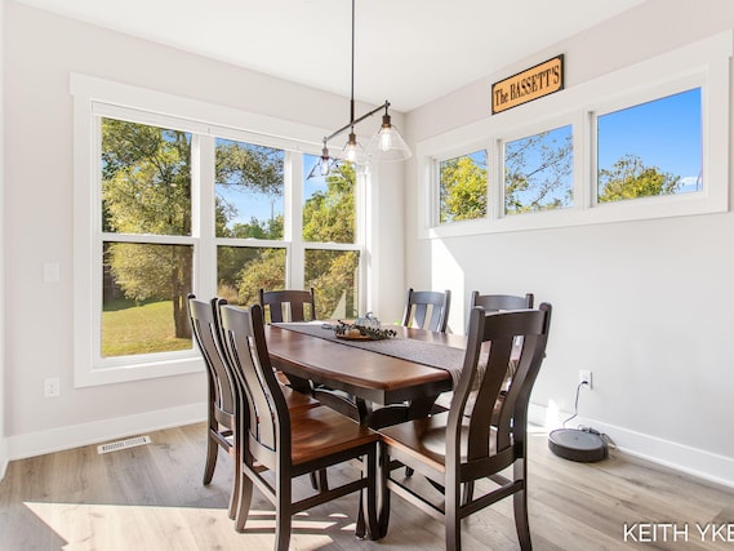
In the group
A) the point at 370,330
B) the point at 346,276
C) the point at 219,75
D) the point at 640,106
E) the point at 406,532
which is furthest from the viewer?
the point at 346,276

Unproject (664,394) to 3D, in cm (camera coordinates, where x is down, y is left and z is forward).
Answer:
(68, -171, 252)

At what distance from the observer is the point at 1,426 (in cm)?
248

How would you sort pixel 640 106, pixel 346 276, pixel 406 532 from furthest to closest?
pixel 346 276 → pixel 640 106 → pixel 406 532

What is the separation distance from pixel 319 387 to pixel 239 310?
109cm

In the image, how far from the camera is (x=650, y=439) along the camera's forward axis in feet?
8.40

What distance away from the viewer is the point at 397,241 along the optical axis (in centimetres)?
434

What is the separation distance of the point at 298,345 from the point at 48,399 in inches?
70.4

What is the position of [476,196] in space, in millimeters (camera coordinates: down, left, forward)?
(-674, -940, 3779)

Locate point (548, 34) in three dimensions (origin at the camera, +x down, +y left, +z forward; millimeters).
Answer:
(-1601, -1208, 2923)

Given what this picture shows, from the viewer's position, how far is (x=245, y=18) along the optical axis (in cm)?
277

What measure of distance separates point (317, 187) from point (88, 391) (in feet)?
7.65

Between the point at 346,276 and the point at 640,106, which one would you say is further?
the point at 346,276

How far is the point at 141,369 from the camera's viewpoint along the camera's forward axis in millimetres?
3037

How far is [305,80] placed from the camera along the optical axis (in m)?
3.66

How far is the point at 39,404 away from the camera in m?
2.72

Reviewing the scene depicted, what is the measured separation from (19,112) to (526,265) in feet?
11.1

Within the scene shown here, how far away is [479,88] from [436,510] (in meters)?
3.20

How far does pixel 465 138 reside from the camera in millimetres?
3729

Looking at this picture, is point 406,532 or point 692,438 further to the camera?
point 692,438

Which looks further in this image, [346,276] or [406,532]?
[346,276]

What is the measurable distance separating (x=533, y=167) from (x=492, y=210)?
453 mm

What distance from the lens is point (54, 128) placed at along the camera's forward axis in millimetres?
2747
